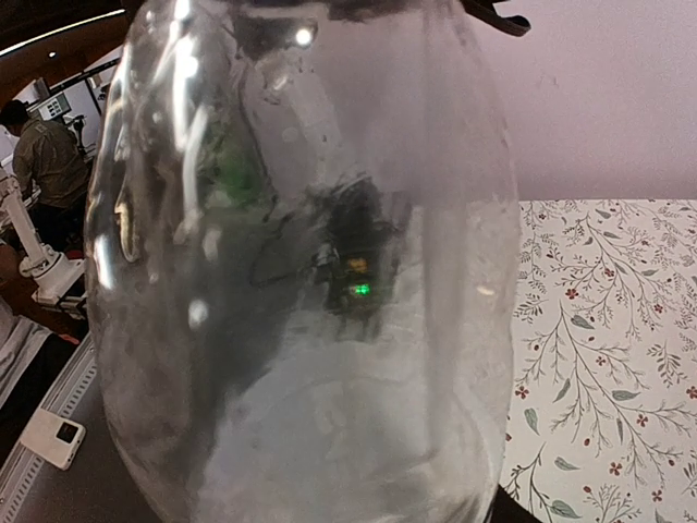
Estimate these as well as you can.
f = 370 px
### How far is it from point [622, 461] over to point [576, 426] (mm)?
approx 63 mm

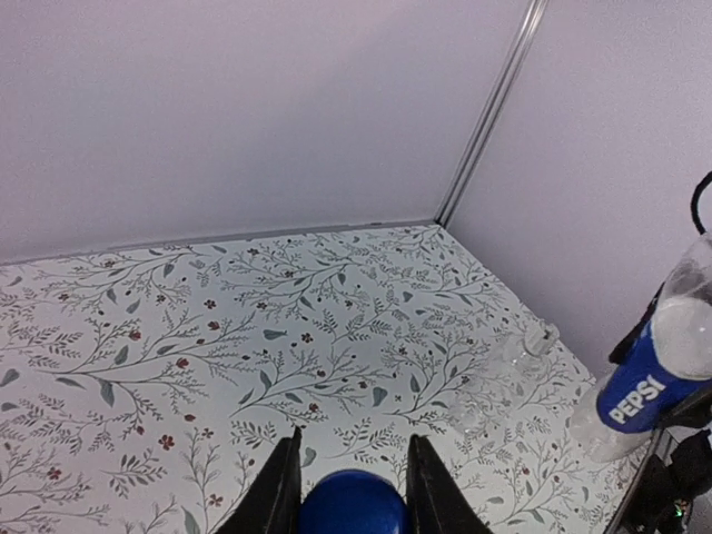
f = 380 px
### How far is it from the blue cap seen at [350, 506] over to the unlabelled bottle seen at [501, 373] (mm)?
approx 482 mm

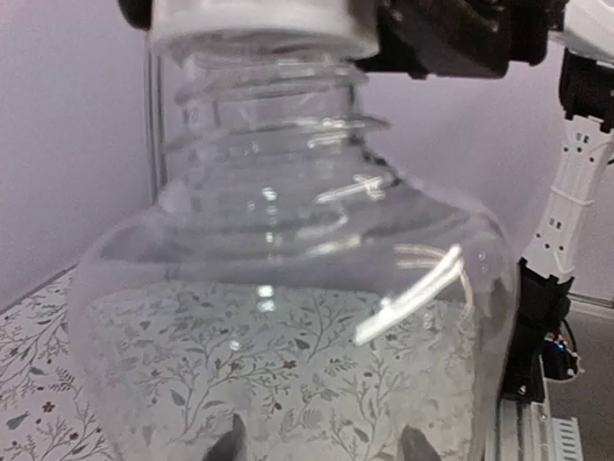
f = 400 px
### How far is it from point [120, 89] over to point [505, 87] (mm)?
approx 713 mm

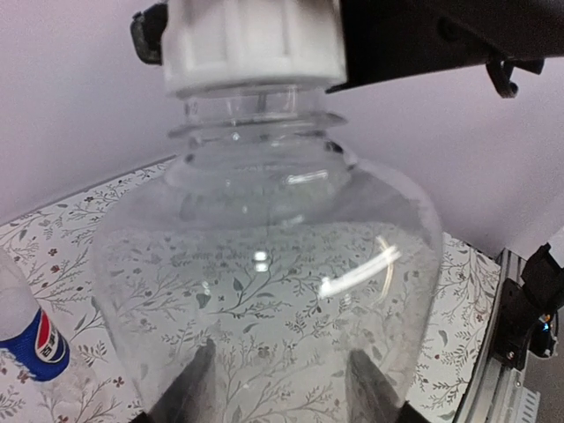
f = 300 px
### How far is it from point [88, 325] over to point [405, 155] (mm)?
approx 661 mm

